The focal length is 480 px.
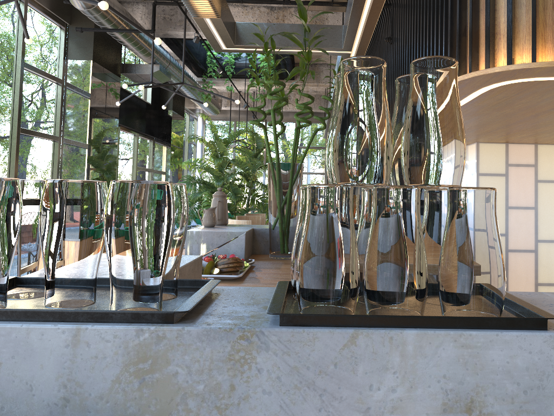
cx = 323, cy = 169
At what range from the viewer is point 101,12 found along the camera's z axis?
19.0 ft

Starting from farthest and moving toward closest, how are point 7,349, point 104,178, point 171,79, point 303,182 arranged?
point 303,182 > point 171,79 > point 104,178 > point 7,349

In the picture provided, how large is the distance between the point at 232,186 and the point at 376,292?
1069 cm

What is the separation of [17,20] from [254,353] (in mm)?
6645

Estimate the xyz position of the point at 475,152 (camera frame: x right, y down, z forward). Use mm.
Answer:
(1685, -188, 5310)

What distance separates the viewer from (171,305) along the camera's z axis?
2.66 feet

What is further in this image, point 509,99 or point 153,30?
point 153,30

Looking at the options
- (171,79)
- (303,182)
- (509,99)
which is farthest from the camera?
(303,182)

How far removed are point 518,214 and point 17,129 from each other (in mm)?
5943

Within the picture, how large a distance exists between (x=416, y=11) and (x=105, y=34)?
5.48 m

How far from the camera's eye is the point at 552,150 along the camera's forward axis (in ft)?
17.4

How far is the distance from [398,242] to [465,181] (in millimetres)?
5138

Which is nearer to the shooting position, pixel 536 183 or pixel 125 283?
pixel 125 283

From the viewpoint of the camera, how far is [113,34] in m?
6.46

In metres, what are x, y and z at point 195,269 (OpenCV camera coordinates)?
(-0.37, 0.29, 1.40)

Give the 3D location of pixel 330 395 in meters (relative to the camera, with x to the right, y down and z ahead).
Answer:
(0.01, 0.32, 0.68)

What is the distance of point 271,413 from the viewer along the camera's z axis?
0.68 metres

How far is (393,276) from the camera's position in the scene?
2.40 ft

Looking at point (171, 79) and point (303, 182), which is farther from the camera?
point (303, 182)

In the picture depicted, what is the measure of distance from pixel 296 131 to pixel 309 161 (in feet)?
41.4

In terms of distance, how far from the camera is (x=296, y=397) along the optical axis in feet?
2.23

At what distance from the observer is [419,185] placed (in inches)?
29.8

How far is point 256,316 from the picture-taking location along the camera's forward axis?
756mm
